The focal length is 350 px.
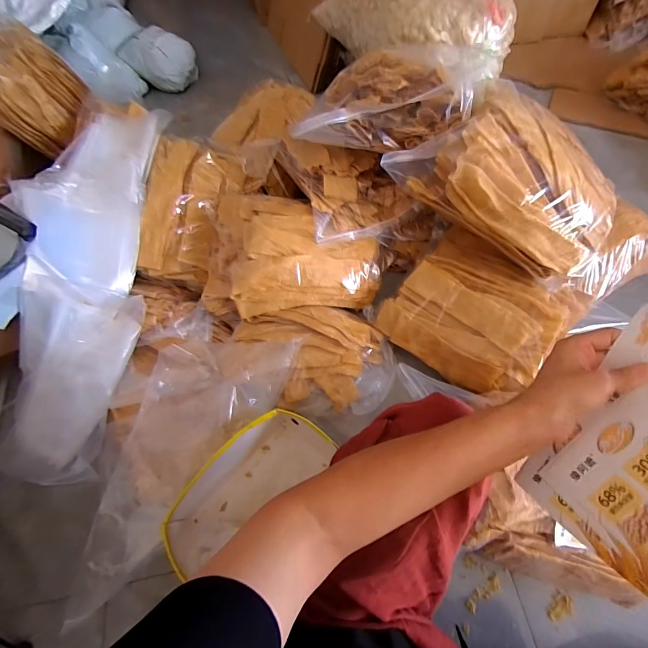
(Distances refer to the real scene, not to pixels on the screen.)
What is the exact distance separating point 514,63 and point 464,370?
1.526m

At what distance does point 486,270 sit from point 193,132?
1106 mm

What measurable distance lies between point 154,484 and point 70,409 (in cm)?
25.2

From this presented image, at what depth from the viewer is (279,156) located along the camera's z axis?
99.7cm

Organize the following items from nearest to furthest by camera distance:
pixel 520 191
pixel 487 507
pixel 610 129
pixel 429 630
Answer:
pixel 429 630, pixel 487 507, pixel 520 191, pixel 610 129

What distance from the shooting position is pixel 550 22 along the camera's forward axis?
1409 mm

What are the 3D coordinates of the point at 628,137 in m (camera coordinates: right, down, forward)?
(1.097, -0.670, 1.180)

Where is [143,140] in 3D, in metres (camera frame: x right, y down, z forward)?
(-0.447, -0.458, 0.936)

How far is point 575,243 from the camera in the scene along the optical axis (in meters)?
0.683

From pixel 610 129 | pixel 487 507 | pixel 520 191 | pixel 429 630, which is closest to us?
pixel 429 630

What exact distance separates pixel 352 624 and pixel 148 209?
931 mm

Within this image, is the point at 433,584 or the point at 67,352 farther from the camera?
the point at 67,352

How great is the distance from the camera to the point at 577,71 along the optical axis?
1.293 metres

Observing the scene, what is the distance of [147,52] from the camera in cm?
137.4

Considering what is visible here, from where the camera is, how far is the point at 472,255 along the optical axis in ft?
2.747

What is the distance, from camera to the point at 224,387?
812 mm

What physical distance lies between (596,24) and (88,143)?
6.469 ft

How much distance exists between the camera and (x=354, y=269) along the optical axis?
2.799 ft

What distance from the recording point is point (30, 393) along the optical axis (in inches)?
33.01

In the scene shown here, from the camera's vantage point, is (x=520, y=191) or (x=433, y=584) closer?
(x=433, y=584)

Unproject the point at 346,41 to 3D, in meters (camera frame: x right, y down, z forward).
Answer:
(0.078, -0.886, 1.124)

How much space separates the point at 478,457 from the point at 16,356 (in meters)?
0.989

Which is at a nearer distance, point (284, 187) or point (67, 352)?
point (67, 352)
